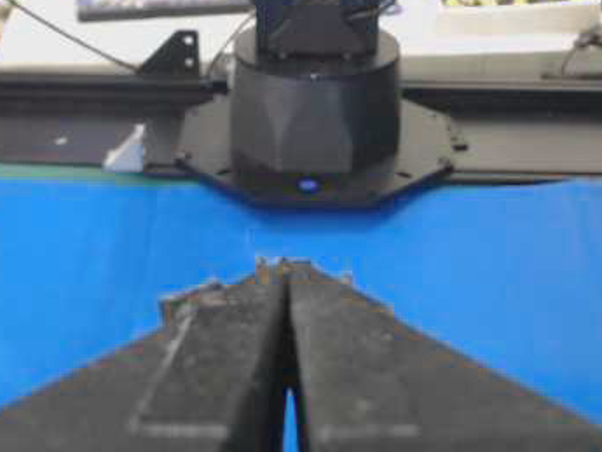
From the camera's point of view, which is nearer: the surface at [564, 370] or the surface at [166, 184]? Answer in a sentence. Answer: That would be the surface at [564, 370].
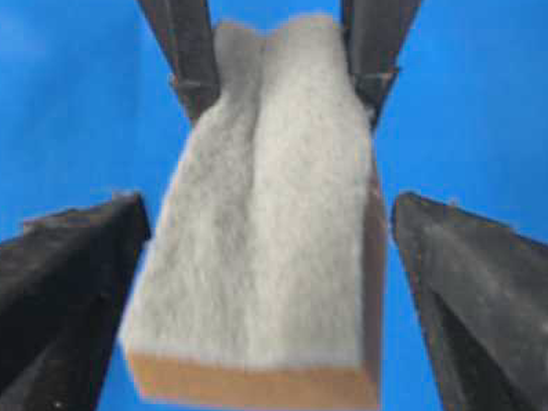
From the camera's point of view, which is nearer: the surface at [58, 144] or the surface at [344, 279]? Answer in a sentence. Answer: That would be the surface at [344, 279].
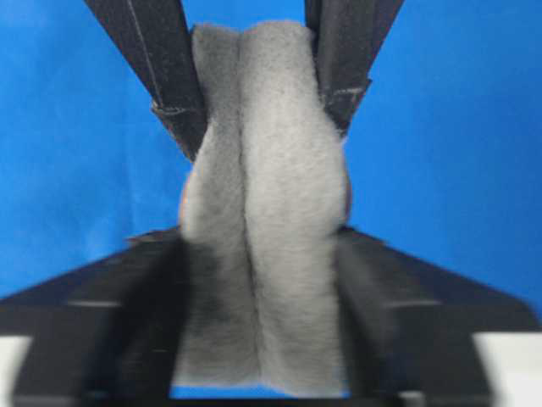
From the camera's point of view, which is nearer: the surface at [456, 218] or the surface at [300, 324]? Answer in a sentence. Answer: That would be the surface at [300, 324].
